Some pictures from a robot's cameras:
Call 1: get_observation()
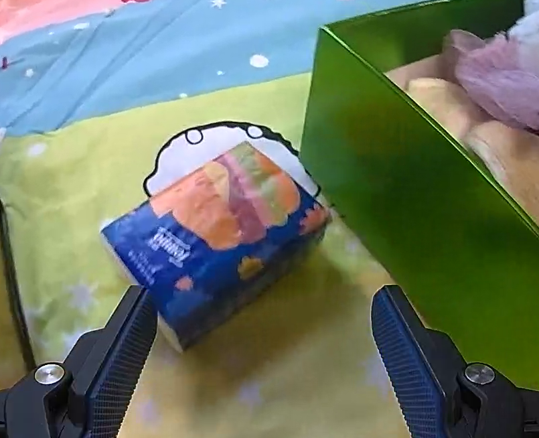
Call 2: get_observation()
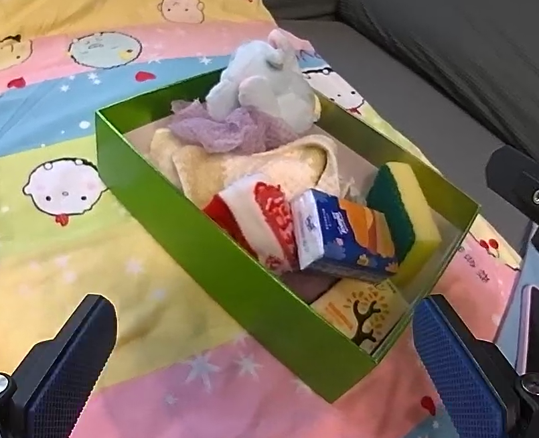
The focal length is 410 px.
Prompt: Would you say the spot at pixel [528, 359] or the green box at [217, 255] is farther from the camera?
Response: spot at pixel [528, 359]

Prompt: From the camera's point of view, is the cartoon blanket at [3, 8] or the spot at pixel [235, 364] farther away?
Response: cartoon blanket at [3, 8]

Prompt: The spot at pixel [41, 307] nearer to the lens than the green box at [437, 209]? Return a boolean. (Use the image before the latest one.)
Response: False

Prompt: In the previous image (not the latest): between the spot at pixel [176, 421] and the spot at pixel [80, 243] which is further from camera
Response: spot at pixel [80, 243]

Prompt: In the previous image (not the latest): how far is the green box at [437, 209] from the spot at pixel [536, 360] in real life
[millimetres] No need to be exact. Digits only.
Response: 59

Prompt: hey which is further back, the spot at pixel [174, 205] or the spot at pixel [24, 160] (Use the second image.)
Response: spot at pixel [24, 160]

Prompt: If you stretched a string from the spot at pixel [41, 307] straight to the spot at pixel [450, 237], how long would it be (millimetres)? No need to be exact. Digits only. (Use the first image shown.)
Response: 158

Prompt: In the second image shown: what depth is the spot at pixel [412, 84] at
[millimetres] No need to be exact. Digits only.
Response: 674

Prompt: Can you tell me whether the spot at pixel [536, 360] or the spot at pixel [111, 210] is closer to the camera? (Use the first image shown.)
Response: spot at pixel [536, 360]

